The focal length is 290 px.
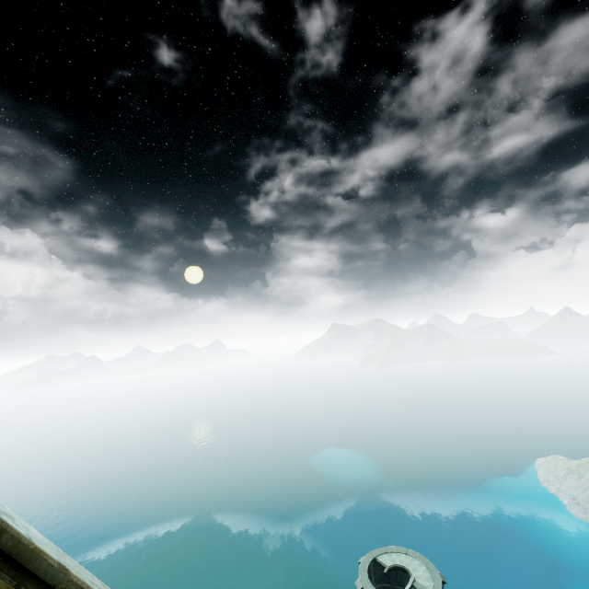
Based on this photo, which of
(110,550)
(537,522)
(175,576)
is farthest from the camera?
(110,550)

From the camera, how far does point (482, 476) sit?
78.2 m

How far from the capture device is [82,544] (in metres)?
70.3

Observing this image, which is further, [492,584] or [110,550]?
[110,550]

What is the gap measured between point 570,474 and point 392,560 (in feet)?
197

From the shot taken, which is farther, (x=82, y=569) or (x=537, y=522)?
(x=537, y=522)

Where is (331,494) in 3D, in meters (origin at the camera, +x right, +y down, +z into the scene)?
(9.87, 53.02, 78.00)

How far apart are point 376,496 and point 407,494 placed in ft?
24.5

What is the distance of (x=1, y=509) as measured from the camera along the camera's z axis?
3.46 metres

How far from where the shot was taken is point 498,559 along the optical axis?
5372 centimetres

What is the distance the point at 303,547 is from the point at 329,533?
7858 millimetres

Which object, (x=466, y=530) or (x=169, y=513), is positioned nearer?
(x=466, y=530)

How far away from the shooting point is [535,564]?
163 ft

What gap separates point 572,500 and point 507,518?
40.1 ft

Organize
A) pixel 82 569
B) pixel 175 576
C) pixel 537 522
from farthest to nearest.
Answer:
1. pixel 175 576
2. pixel 537 522
3. pixel 82 569

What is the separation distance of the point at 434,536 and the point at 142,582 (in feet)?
198

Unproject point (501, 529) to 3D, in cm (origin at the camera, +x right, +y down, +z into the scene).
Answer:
(4058, 4618, 5784)

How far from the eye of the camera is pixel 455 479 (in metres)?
78.3

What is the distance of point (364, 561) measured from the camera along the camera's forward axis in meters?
27.5

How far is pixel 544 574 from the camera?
155 ft

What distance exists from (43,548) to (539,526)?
8128cm

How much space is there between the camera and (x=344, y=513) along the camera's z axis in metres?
73.0

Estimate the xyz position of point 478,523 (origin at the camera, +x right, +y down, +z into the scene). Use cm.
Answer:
(3766, 4691, 6041)
